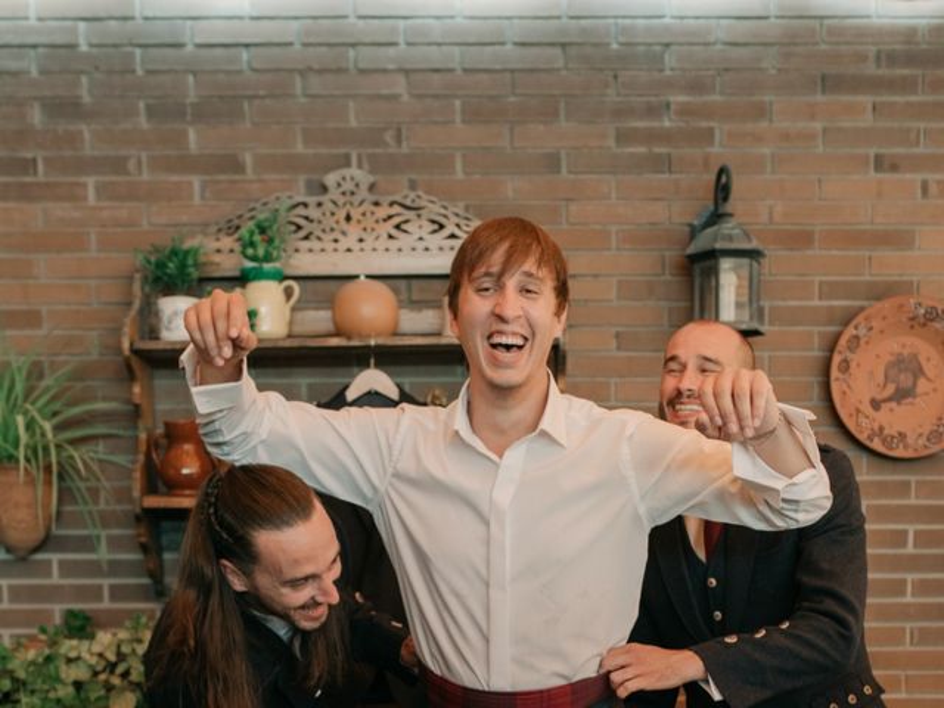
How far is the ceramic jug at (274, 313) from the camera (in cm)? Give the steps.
Edges: (271, 280), (271, 339)
True span: about 15.5 cm
Apparent span = 339 - 280 = 59 px
Focal length: about 830 px
Distance from the camera = focal length * true span / apparent span = 830 * 15.5 / 59 = 218.1 cm
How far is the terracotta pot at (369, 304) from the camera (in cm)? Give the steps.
Edges: (331, 310), (399, 310)
True span: about 17.7 cm
Apparent span = 399 - 331 = 68 px
Distance from the camera = focal length * true span / apparent span = 830 * 17.7 / 68 = 216.0 cm
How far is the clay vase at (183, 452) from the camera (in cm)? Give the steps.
Edges: (183, 419), (183, 495)
True span: about 19.9 cm
Apparent span = 495 - 419 = 76 px
Distance from the camera = focal length * true span / apparent span = 830 * 19.9 / 76 = 217.3 cm
